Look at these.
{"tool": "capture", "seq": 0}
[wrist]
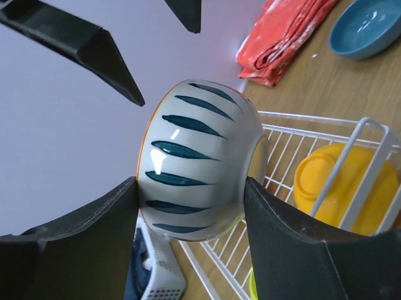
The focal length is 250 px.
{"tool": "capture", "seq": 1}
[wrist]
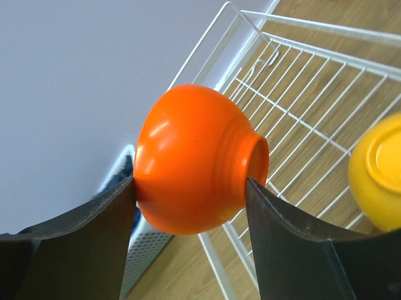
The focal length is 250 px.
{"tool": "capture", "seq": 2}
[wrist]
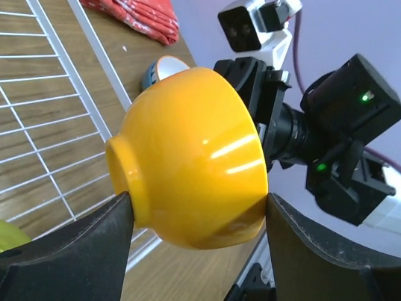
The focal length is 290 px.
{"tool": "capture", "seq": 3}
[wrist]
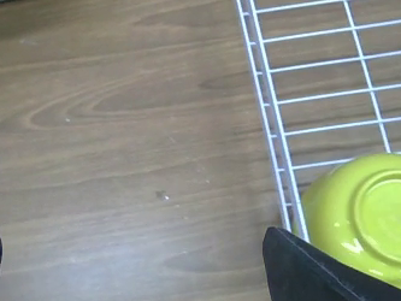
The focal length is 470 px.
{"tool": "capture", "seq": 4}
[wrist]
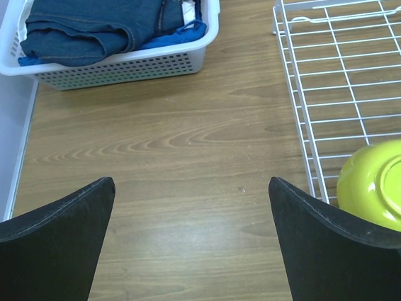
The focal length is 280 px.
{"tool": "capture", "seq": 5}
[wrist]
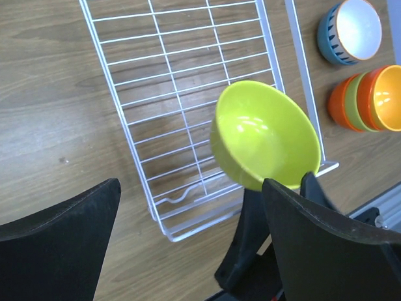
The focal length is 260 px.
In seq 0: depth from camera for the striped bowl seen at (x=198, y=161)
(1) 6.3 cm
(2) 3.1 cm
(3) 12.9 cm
(3)
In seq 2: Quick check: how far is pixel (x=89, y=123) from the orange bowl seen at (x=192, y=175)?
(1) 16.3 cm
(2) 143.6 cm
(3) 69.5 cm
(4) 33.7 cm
(4)
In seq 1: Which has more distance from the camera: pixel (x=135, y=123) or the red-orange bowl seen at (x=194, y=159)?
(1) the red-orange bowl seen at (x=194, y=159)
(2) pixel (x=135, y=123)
(2)
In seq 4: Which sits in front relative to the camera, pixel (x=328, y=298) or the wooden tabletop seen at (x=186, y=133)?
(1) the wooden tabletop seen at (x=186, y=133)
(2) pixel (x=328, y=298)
(2)
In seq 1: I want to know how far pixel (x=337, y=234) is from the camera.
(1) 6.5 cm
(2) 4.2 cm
(1)
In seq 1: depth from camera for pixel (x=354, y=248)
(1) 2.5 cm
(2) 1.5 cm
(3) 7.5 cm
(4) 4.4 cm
(4)
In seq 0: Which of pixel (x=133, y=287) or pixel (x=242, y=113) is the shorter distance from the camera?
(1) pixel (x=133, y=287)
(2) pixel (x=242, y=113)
(2)
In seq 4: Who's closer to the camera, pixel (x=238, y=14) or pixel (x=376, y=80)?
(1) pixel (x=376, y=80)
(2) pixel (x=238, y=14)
(1)
